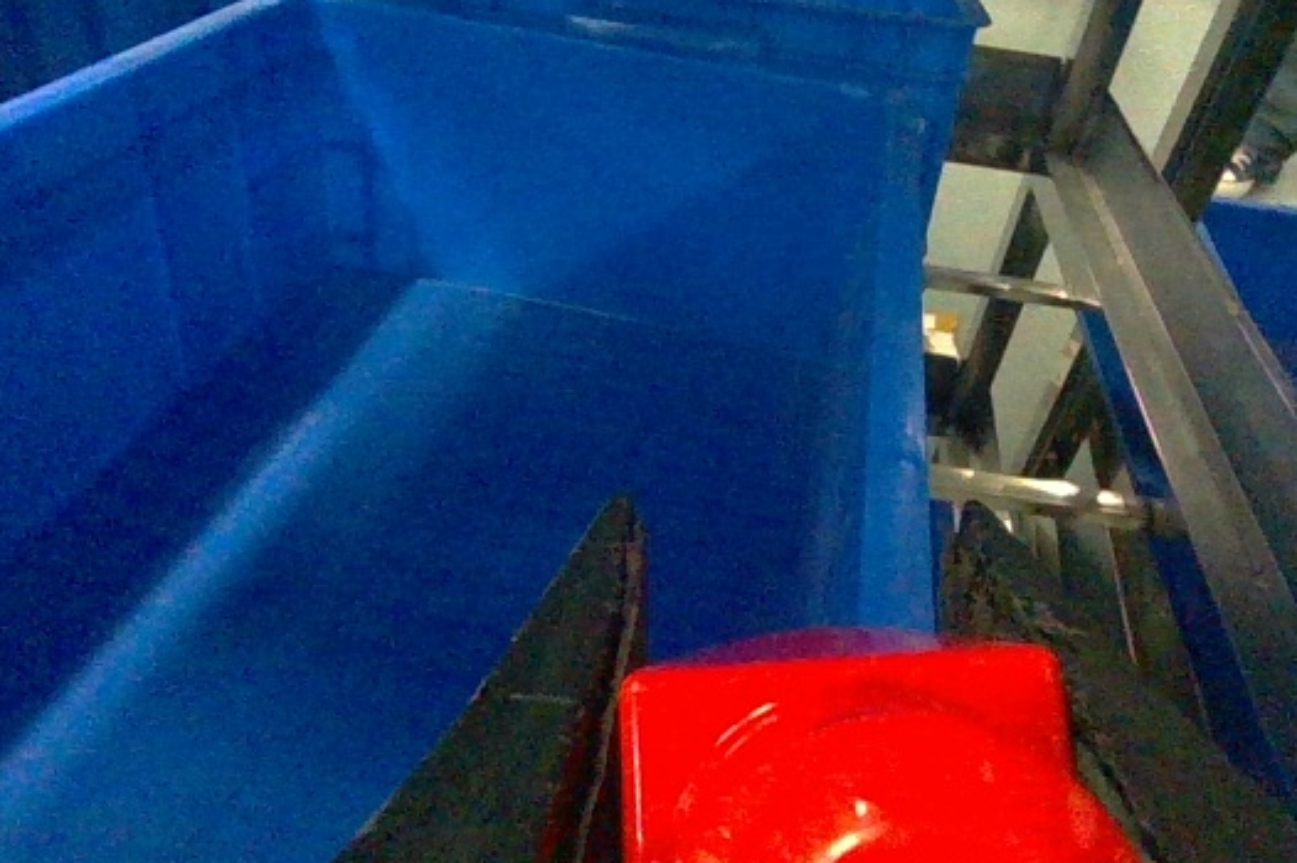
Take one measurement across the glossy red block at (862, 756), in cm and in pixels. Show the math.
Actual span ≈ 3.2 cm
Edges: (622, 756), (1073, 756)
Span in pixels = 1073 − 622 = 451 px
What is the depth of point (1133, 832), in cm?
6.3
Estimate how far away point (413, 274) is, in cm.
57.1
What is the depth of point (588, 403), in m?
0.499
